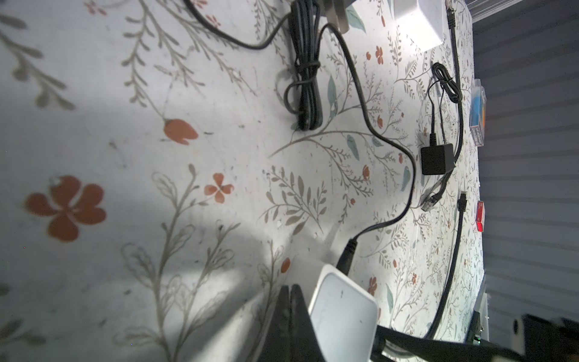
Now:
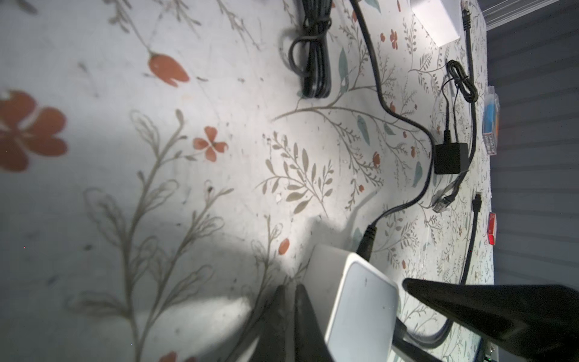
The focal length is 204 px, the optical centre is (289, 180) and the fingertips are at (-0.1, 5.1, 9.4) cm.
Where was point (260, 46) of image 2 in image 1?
[256, 92]
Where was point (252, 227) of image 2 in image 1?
[258, 253]
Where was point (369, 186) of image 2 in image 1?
[360, 198]
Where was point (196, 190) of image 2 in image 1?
[209, 230]
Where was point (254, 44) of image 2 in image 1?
[251, 91]
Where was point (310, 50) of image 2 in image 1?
[302, 91]
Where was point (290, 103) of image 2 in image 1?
[285, 138]
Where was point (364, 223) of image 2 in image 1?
[356, 233]
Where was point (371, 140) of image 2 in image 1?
[360, 155]
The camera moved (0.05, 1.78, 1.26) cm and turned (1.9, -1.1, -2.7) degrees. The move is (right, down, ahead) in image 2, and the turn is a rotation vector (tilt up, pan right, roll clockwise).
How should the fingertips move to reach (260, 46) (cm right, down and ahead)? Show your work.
In image 1: (256, 92)
Lens distortion: small
With the camera's turn undone = (256, 92) rotated by (-1.9, 1.1, 2.7) degrees = (264, 99)
Disparity in y = 99 - 46 = 53 px
Pixels from centre = 99 - 180 = -81 px
Depth = (focal length * move down - pixels from centre * move ahead) / disparity = (204 * 1.78 - (-81) * 1.26) / 53 = (363.12 - (-102.06)) / 53 = 465.18 / 53 = 8.8 cm
Right of the camera ~ -1.3 cm
Down from the camera ~ -5.4 cm
Offset = (right, down, depth) - fingertips = (-1.3, -5.4, 8.8) - (-0.1, 5.1, 9.4) = (-1.2, -10.5, -0.6) cm
Between the fingers? no
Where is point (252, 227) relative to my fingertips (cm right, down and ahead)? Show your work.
In image 1: (258, 253)
Lens distortion: small
With the camera's turn undone = (258, 253) rotated by (-1.9, 1.1, 2.7) degrees = (258, 259)
Disparity in y = 259 - 227 = 32 px
Pixels from centre = 259 - 180 = 79 px
Depth = (focal length * move down - pixels from centre * move ahead) / disparity = (204 * 1.78 - 79 * 1.26) / 32 = (363.12 - 99.54) / 32 = 263.58 / 32 = 8.2 cm
Right of the camera = (x - centre x) * depth / focal length = (252 - 289) * 8.2 / 204 = -1.5 cm
Down from the camera = (y - centre y) * depth / focal length = (227 - 180) * 8.2 / 204 = 1.9 cm
Offset = (right, down, depth) - fingertips = (-1.5, 1.9, 8.2) - (-0.1, 5.1, 9.4) = (-1.4, -3.2, -1.2) cm
Between the fingers? no
